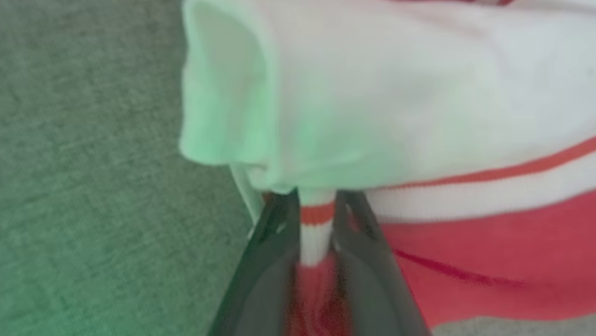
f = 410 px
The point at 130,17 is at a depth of 74 mm.
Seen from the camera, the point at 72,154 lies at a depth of 80 mm.
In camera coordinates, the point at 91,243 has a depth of 87 mm.
